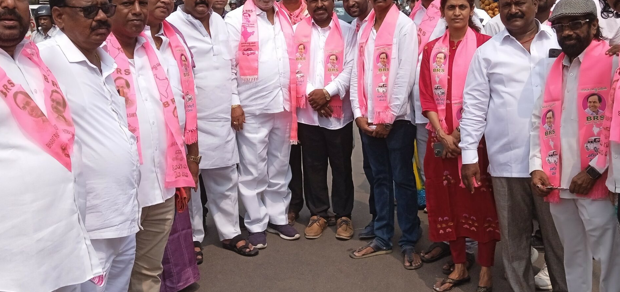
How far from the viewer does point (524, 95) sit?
11.8ft

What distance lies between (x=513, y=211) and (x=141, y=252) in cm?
218

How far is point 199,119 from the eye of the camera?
4939mm

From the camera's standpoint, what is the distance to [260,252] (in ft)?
16.9

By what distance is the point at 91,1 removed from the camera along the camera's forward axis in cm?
278

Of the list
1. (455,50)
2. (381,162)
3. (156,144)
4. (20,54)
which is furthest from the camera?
(381,162)

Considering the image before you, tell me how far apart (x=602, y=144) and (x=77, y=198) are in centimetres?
243

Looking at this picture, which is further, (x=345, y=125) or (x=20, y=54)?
(x=345, y=125)

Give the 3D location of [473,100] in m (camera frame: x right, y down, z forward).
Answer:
(1.00, -0.28, 3.78)

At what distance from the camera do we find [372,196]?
5.44m

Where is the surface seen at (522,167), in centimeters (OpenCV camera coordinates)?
(124, 12, 361)

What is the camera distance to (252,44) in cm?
524

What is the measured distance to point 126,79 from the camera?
3.20 meters

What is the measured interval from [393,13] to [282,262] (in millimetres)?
2109

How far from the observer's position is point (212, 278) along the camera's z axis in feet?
15.2

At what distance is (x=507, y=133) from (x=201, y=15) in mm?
2580

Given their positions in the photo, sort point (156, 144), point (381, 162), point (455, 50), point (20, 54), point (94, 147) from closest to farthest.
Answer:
point (20, 54) < point (94, 147) < point (156, 144) < point (455, 50) < point (381, 162)

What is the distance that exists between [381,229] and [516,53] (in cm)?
192

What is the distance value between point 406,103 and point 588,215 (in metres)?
1.77

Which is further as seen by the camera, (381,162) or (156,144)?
(381,162)

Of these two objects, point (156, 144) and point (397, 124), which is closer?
point (156, 144)

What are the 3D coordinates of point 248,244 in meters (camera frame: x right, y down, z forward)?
(-0.50, 0.80, 5.14)

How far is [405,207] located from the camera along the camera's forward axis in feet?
15.8
